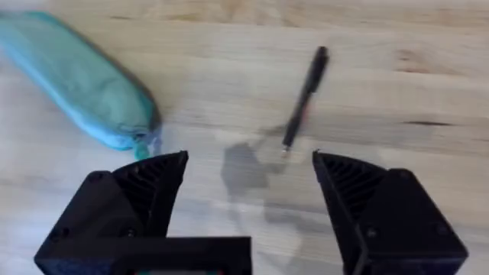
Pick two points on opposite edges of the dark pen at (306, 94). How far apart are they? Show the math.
Actual size ≈ 13.6 cm
Edges: (284, 151), (326, 47)
Apparent size = sqrt((326 - 284)^2 + (151 - 47)^2) = 112 px
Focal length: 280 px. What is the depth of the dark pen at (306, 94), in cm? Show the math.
Distance = focal length * actual size / apparent size = 280 * 13.6 / 112 = 34.0 cm
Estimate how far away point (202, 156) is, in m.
0.361
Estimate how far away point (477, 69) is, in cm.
32.9
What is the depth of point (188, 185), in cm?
36.3
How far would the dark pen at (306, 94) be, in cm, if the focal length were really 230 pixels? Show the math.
Distance = focal length * actual size / apparent size = 230 * 13.6 / 112 = 27.9 cm
